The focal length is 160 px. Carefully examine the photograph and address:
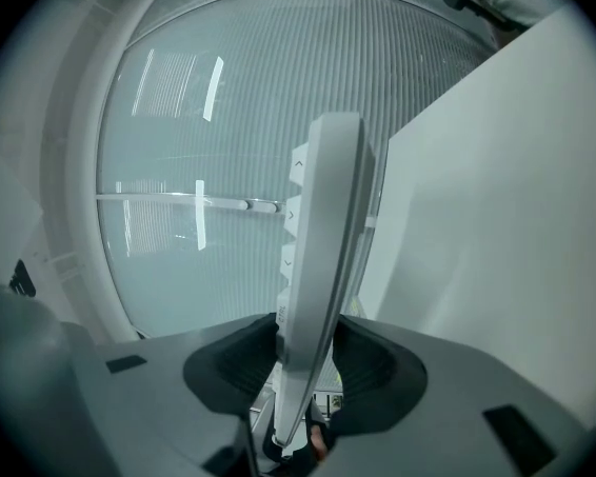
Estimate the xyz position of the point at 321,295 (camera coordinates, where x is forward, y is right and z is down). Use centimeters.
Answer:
(7.0, 1.1, 2.6)

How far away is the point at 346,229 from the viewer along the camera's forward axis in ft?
0.204

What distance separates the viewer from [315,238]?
0.065 metres

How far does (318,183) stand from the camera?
60 millimetres

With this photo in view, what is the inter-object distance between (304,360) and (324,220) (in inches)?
3.26

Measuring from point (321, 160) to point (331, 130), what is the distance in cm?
1.3

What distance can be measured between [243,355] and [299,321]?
3.3 cm

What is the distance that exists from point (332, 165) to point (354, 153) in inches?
0.40

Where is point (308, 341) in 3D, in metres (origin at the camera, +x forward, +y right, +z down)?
(0.078, 0.005, 0.056)

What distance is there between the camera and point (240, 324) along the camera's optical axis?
3.13 inches

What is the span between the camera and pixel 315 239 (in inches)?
2.57

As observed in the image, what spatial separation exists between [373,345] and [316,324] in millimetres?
29

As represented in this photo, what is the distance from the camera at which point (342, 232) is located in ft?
0.205

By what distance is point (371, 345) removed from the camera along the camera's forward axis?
0.208ft

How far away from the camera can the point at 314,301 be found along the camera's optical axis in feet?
0.235

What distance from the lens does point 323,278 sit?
0.068 metres

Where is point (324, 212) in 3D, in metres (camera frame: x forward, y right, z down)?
(0.062, 0.011, -0.011)
